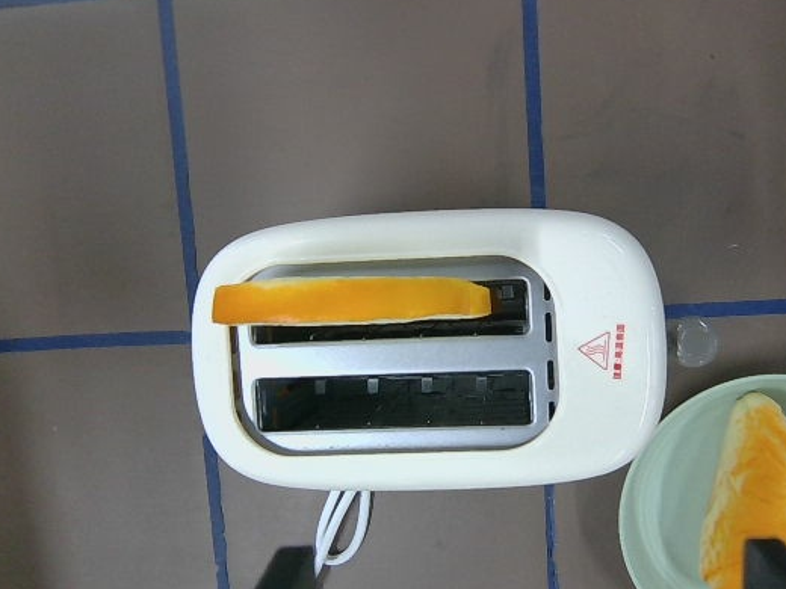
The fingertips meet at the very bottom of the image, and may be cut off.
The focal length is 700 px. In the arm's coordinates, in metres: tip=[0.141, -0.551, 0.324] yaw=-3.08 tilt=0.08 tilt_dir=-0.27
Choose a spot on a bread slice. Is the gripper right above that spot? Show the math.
Bread slice: at (349, 302)
Where the gripper would land: (527, 405)
Offset right in the image ≈ -0.055 m
Offset up in the image ≈ 0.056 m
Image right, in the arm's axes = (cos(yaw), sin(yaw)) = (cos(-3.08), sin(-3.08)) = (-0.998, -0.062)
Image up, in the arm's axes = (-sin(yaw), cos(yaw)) = (0.062, -0.998)
Move = offset right × image right + offset up × image up = -0.055 × (-0.998, -0.062) + 0.056 × (0.062, -0.998) = (0.058, -0.052) m
Goal = tip + move = (0.141, -0.551) + (0.058, -0.052) = (0.199, -0.603) m
Length of the move = √(0.058² + (-0.052)²) = 0.078 m
Lined up (within 0.02 m)? 0.078 ≥ 0.02, so no
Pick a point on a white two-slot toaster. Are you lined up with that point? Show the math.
White two-slot toaster: at (591, 411)
Where the gripper would land: (527, 405)
Offset right in the image ≈ 0.029 m
Offset up in the image ≈ -0.002 m
Image right, in the arm's axes = (cos(yaw), sin(yaw)) = (cos(-3.08), sin(-3.08)) = (-0.998, -0.062)
Image up, in the arm's axes = (-sin(yaw), cos(yaw)) = (0.062, -0.998)
Move = offset right × image right + offset up × image up = 0.029 × (-0.998, -0.062) + (-0.002) × (0.062, -0.998) = (-0.029, 0.000) m
Goal = tip + move = (0.141, -0.551) + (-0.029, 0.000) = (0.112, -0.551) m
Length of the move = √((-0.029)² + 0.000²) = 0.029 m
Lined up (within 0.02 m)? 0.029 ≥ 0.02, so no
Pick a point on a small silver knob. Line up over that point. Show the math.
Small silver knob: at (690, 343)
Where the gripper would land: (527, 405)
Offset right in the image ≈ 0.078 m
Offset up in the image ≈ 0.026 m
Image right, in the arm's axes = (cos(yaw), sin(yaw)) = (cos(-3.08), sin(-3.08)) = (-0.998, -0.062)
Image up, in the arm's axes = (-sin(yaw), cos(yaw)) = (0.062, -0.998)
Move = offset right × image right + offset up × image up = 0.078 × (-0.998, -0.062) + 0.026 × (0.062, -0.998) = (-0.076, -0.031) m
Goal = tip + move = (0.141, -0.551) + (-0.076, -0.031) = (0.065, -0.582) m
Length of the move = √((-0.076)² + (-0.031)²) = 0.082 m
Lined up to begin with (within 0.02 m)? 0.082 ≥ 0.02, so no
